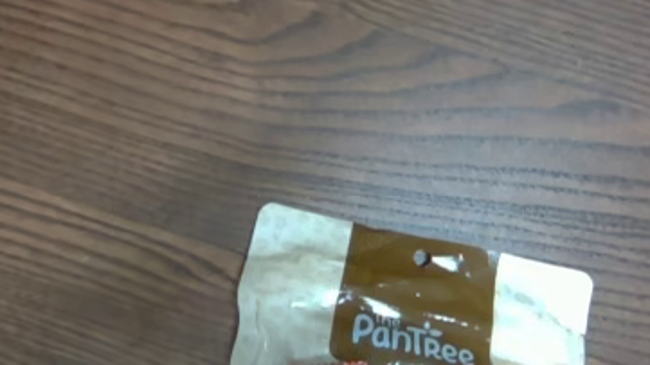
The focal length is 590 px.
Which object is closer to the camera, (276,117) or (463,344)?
(463,344)

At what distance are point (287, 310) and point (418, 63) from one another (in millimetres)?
131

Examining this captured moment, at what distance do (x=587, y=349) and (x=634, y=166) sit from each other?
89mm

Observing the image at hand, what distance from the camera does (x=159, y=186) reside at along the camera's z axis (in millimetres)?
272

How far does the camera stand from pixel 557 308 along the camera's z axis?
10.60 inches

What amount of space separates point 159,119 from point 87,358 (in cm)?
11.8

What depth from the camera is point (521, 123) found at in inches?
11.21

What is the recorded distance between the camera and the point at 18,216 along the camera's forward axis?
0.267 meters

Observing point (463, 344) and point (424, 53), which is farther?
point (424, 53)

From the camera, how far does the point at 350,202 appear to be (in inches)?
10.87

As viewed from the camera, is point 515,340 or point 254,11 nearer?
point 515,340

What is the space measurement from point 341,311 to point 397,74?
0.378ft

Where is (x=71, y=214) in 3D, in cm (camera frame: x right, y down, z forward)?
(-12.0, 1.5, 26.9)

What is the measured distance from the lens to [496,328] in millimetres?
259

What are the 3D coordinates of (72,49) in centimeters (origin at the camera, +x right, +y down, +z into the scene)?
(-12.1, -6.4, 27.8)

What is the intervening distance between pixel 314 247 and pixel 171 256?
2.63 inches

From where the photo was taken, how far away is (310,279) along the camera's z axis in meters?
0.257

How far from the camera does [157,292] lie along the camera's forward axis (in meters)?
0.267

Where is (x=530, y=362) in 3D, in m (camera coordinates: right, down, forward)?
(0.090, 0.079, 0.256)

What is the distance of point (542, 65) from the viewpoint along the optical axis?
28.9cm

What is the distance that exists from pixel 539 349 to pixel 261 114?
0.542 ft
